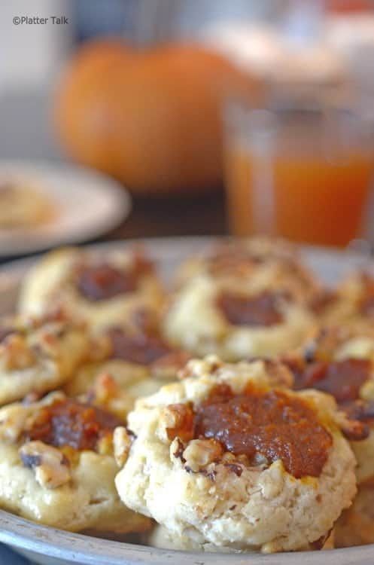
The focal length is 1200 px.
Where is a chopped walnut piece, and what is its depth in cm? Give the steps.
Location: (46, 464)
Edge pixels: (22, 445), (68, 482)
Span in the image = √((68 - 22)² + (482 - 445)²) = 59 px
True span ≈ 1.5 cm
Distance from the camera = focal length · true span / span in the image = 1200 · 1.5 / 59 = 30.5 cm
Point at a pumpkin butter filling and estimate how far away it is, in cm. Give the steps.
Location: (259, 429)
Edge pixels: (173, 407), (331, 445)
Span in the image = √((331 - 173)² + (445 - 407)²) = 163 px
True span ≈ 4.1 cm
Distance from the camera = focal length · true span / span in the image = 1200 · 4.1 / 163 = 30.2 cm
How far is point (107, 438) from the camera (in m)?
0.318
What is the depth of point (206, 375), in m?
0.318
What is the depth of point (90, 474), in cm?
31.2
